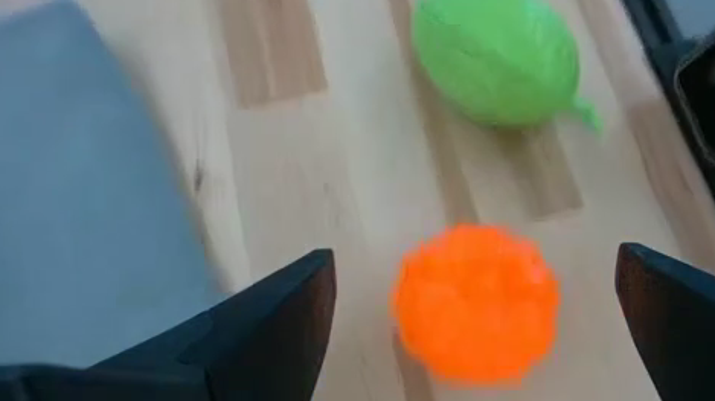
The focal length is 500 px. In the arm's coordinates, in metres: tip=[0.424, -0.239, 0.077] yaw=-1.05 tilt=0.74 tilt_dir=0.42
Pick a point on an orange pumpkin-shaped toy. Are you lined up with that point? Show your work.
Orange pumpkin-shaped toy: pixel (476, 293)
Where the gripper would land if lowered vertically: (450, 297)
Offset right in the picture ~ 0.008 m
Offset up in the picture ~ 0.001 m
Picture right, in the arm's axes = (cos(yaw), sin(yaw)) = (cos(-1.05), sin(-1.05)) = (0.498, -0.867)
Picture up, in the arm's axes = (-sin(yaw), cos(yaw)) = (0.867, 0.498)
Move = offset right * picture right + offset up * picture up = 0.008 * (0.498, -0.867) + 0.001 * (0.867, 0.498) = (0.005, -0.006) m
Target = tip + move = (0.424, -0.239) + (0.005, -0.006) = (0.429, -0.245) m
Length of the move = sqrt(0.005**2 + (-0.006)**2) = 0.008 m
Lined up (within 0.02 m)? 0.008 < 0.02, so yes
